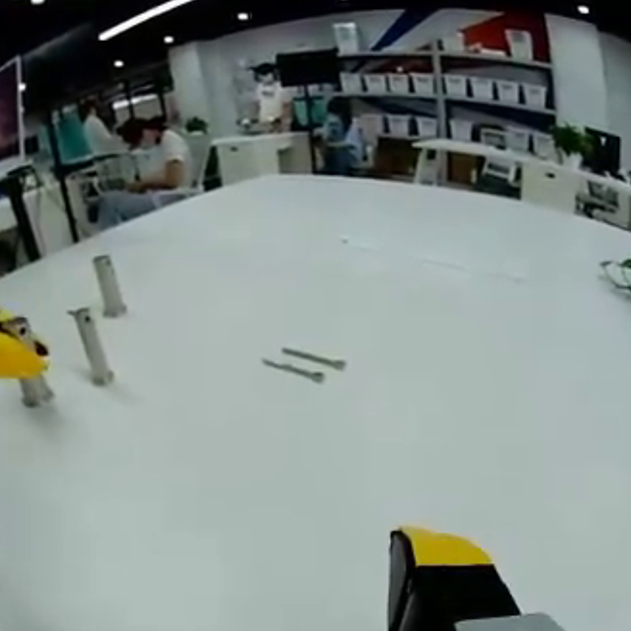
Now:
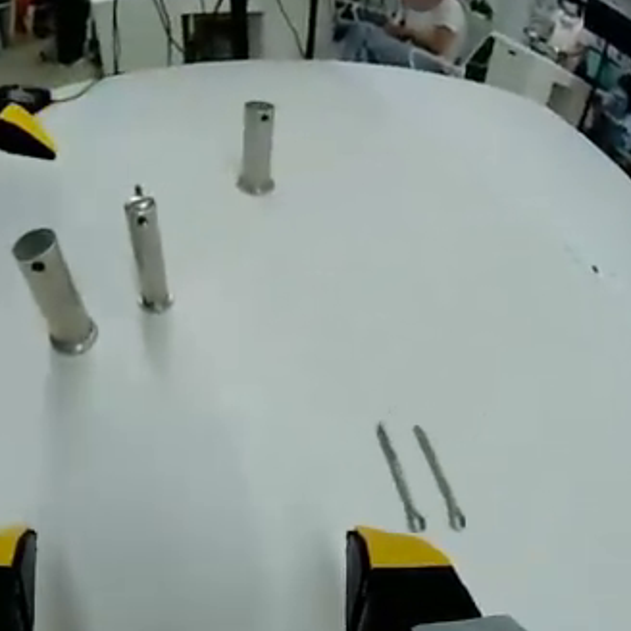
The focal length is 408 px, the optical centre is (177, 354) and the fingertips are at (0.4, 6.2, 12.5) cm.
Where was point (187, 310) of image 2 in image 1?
[123, 380]
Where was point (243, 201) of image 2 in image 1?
[113, 323]
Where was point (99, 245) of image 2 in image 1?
[58, 354]
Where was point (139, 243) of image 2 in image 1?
[86, 339]
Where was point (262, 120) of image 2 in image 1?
[107, 265]
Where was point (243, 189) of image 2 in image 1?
[109, 317]
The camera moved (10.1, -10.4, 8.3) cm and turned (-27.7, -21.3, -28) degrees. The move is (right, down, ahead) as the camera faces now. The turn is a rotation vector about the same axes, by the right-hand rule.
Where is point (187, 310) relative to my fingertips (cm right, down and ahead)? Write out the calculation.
Match in image 1: (123, 380)
Lens distortion: small
With the camera's turn undone = (123, 380) rotated by (27.7, 21.3, 28) degrees = (323, 184)
Disparity in x = 323 - 187 = 136 px
Pixels from centre = 323 - 177 = 146 px
Depth = (focal length * move right - pixels from centre * move ahead) / disparity = (408 * 10.1 - 146 * 8.3) / 136 = (4120.8 - 1211.8) / 136 = 2909 / 136 = 21.4 cm
Right of the camera = (x - centre x) * depth / focal length = (187 - 177) * 21.4 / 408 = 0.5 cm
Down from the camera = (y - centre y) * depth / focal length = (310 - 354) * 21.4 / 408 = -2.3 cm
Offset = (right, down, depth) - fingertips = (0.5, -2.3, 21.4) - (0.4, 6.2, 12.5) = (0.1, -8.5, 8.9) cm
Is that point where the fingertips would close? no
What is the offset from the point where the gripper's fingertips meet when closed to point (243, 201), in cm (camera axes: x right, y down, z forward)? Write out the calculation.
Match in image 1: (113, 323)
Lens distortion: small
With the camera's turn undone = (113, 323) rotated by (27.7, 21.3, 28) degrees = (349, 109)
Disparity in x = 349 - 243 = 106 px
Pixels from centre = 349 - 177 = 172 px
Depth = (focal length * move right - pixels from centre * move ahead) / disparity = (408 * 10.1 - 172 * 8.3) / 106 = (4120.8 - 1427.6) / 106 = 2693.2 / 106 = 25.4 cm
Right of the camera: about 4.3 cm
Down from the camera: about -10.2 cm
Offset = (right, down, depth) - fingertips = (4.3, -10.2, 25.4) - (0.4, 6.2, 12.5) = (3.9, -16.4, 12.9) cm
Is that point where the fingertips would close? no
